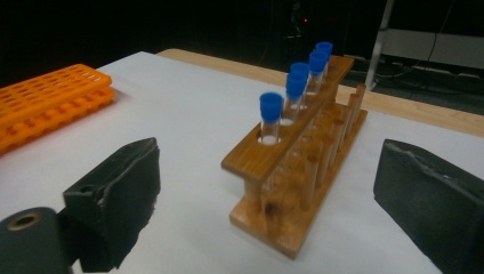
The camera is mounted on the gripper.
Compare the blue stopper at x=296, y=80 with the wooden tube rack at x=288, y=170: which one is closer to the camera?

The blue stopper

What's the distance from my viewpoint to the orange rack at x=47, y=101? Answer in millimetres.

366 millimetres

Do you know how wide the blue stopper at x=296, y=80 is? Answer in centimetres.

1.4 centimetres

